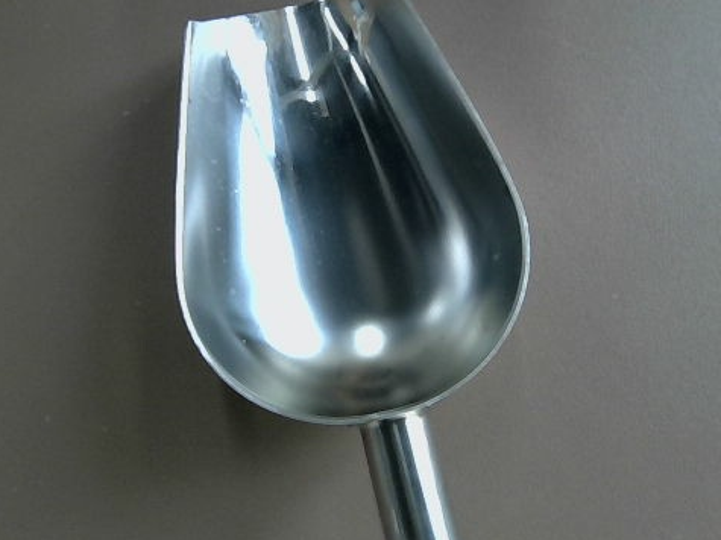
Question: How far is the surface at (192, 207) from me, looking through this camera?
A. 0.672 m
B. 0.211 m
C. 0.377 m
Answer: B.

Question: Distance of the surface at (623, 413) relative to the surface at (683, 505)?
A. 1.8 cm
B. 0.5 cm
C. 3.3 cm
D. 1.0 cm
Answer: C.

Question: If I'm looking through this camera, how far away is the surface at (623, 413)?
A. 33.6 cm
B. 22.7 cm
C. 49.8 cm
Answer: B.

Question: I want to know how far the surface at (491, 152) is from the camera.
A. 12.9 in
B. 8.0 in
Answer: B.

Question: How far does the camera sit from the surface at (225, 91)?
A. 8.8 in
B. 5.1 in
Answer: A.

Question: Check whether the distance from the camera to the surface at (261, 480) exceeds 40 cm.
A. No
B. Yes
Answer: A.

